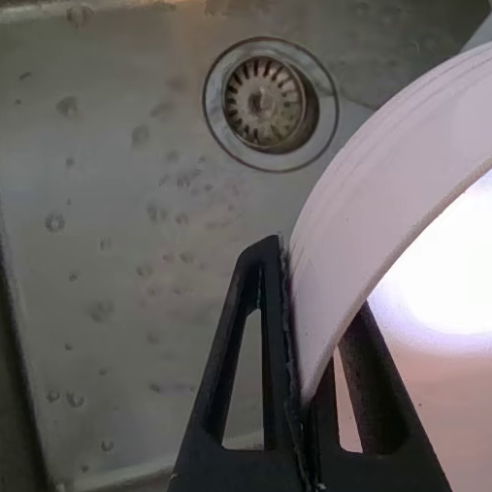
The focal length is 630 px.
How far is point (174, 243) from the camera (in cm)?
50.1
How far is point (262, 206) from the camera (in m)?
0.518
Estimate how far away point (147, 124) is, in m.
0.509
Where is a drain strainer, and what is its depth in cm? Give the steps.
Position in the image: (271, 102)
Edge pixels: (204, 105), (337, 105)
Span in pixels = 337 - 204 = 133 px
True span ~ 11.5 cm
Depth = focal length * true span / span in pixels = 630 * 11.5 / 133 = 54.5 cm
